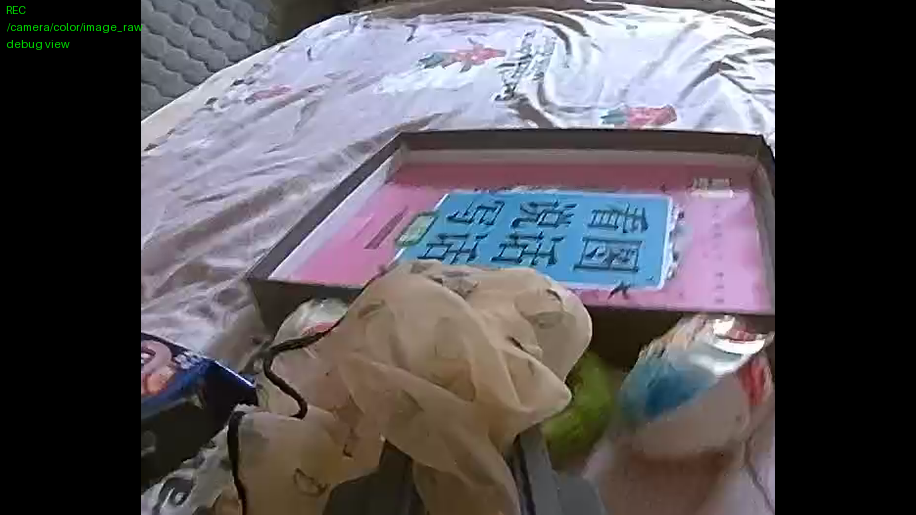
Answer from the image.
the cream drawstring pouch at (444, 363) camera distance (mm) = 96
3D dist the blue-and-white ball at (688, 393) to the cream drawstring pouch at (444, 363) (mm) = 132
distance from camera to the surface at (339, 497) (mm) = 85
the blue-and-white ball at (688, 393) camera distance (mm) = 196
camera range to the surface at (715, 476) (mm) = 210
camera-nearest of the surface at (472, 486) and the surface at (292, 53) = surface at (472, 486)
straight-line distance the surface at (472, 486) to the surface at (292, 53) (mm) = 972
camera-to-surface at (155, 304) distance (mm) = 397
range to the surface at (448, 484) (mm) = 91
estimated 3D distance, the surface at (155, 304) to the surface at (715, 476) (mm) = 375
